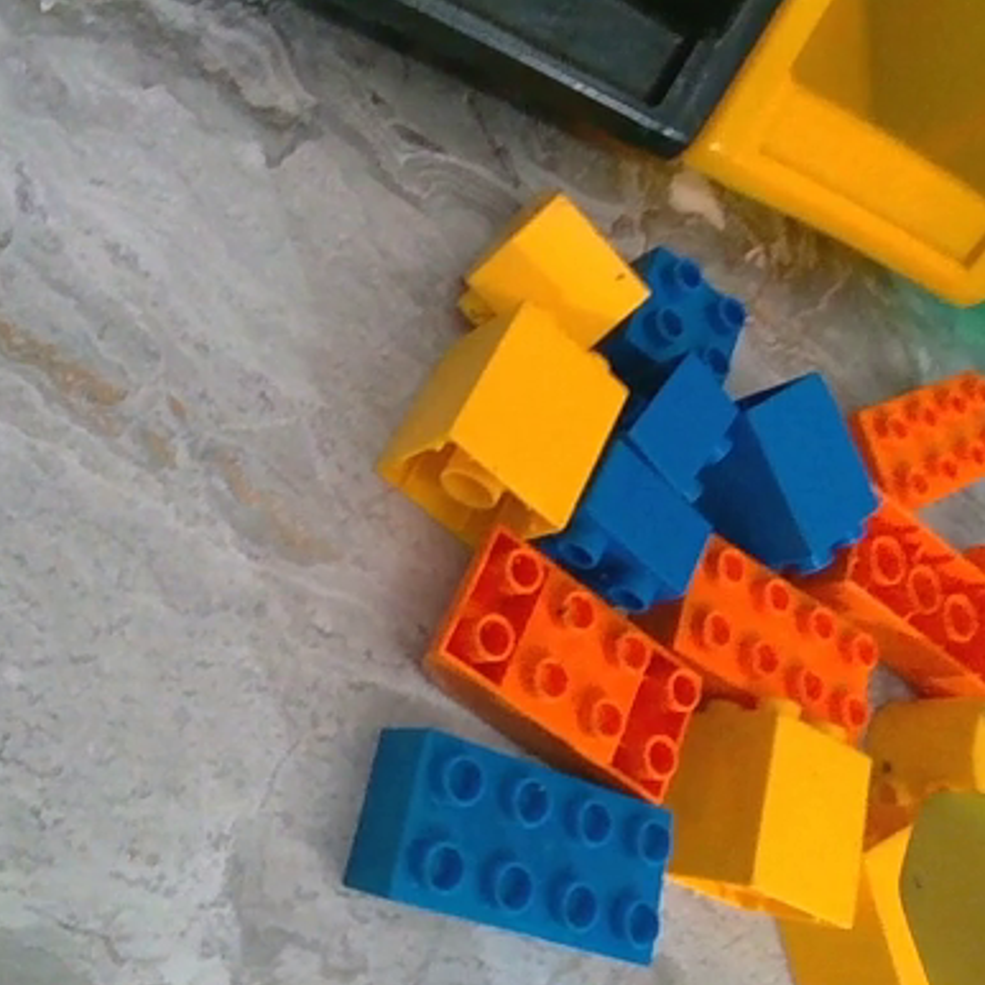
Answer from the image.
In image terms, the vertical direction the yellow-orange open-top plastic bin at (947, 77) must move to reach the yellow brick at (506, 432) is down.
The yellow brick at (506, 432) is placed, relative to the yellow-orange open-top plastic bin at (947, 77), to the left in this shot.
In this picture, the yellow-orange open-top plastic bin at (947, 77) is positioned, with respect to the blue brick at (493, 840), to the right.
For the yellow-orange open-top plastic bin at (947, 77) versus the blue brick at (493, 840) in the camera frame, the vertical direction is up.
